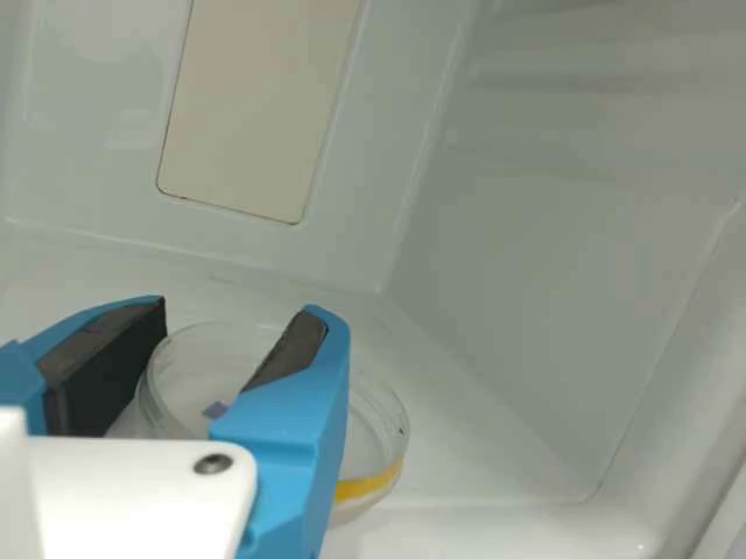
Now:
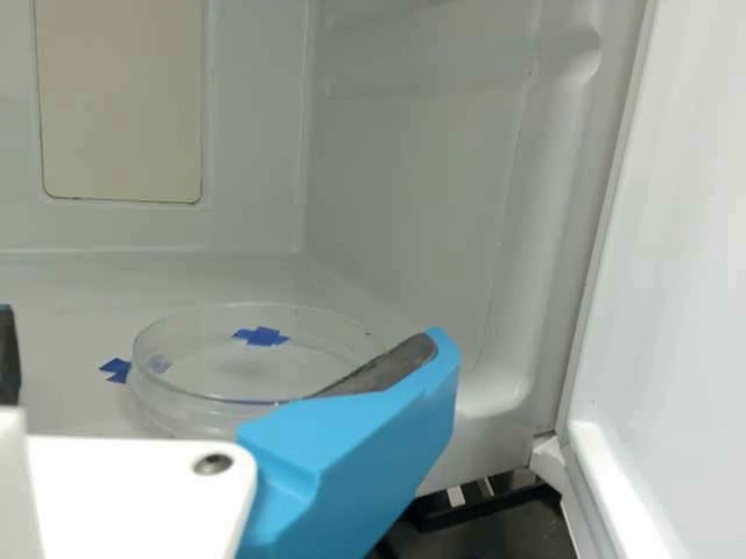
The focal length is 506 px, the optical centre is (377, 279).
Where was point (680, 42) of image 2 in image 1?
out of view
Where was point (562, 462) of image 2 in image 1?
out of view
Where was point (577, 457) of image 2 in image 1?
out of view
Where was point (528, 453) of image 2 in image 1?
out of view
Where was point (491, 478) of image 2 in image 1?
out of view
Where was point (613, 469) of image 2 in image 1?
out of view
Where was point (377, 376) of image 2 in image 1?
on the gripper
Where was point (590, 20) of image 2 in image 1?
out of view
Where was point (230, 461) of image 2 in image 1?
on the gripper
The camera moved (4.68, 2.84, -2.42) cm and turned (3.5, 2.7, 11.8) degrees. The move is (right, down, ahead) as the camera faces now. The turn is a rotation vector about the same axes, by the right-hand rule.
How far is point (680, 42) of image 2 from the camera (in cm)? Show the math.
Same point in image 1: out of view, so can't triangulate
Depth ≈ 14.5 cm
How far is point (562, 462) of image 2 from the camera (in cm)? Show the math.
Same point in image 1: out of view, so can't triangulate
Depth ≈ 20.3 cm
